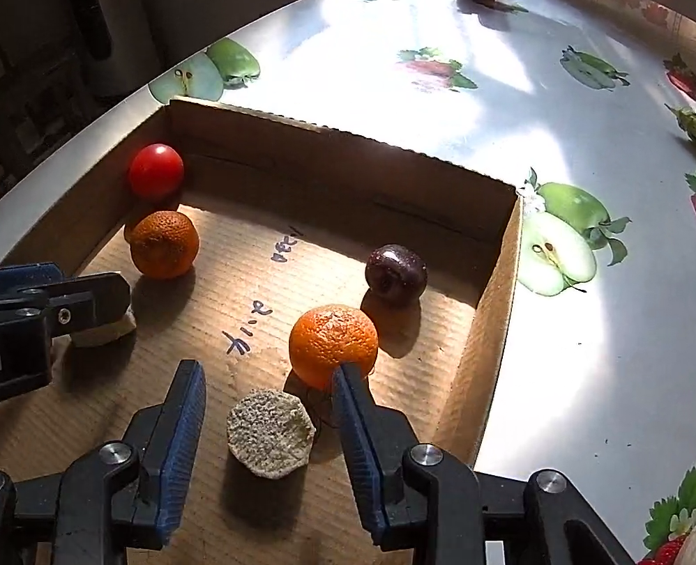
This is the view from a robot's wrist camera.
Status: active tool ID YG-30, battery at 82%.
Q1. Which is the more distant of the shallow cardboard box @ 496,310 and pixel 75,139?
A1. pixel 75,139

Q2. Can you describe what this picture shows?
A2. A robot gripper reaches over a shallow open box holding several round fruits and a pale, rough-textured chunk, on a table with a fruit-patterned cover.

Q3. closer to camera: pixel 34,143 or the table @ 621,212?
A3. table @ 621,212

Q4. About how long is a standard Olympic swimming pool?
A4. 50 metres

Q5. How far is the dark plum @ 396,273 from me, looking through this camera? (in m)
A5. 0.175

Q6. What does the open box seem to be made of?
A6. Brown corrugated cardboard

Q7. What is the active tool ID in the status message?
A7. The active tool ID is YG-30.

